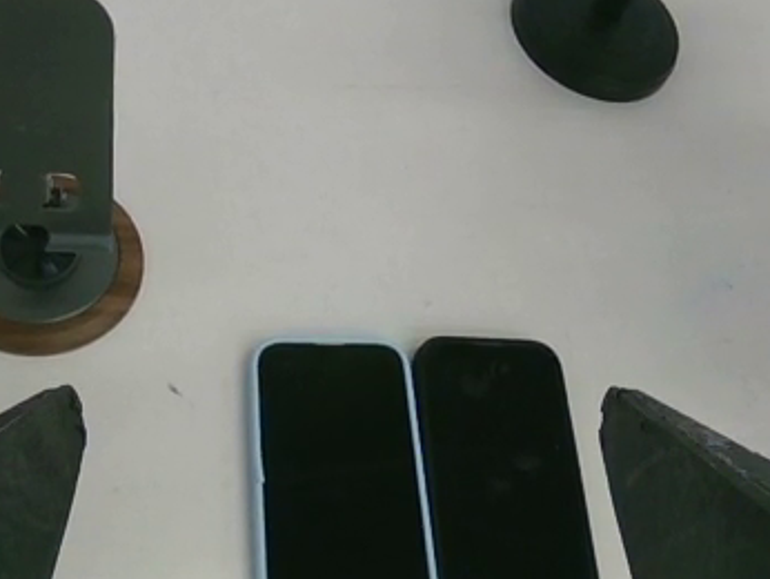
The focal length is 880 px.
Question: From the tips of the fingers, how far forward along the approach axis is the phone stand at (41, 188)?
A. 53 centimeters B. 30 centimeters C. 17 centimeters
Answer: C

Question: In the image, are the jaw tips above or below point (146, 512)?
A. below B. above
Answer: B

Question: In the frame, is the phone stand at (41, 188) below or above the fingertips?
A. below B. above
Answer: B

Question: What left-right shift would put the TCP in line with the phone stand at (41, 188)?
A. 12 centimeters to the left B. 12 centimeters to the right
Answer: A

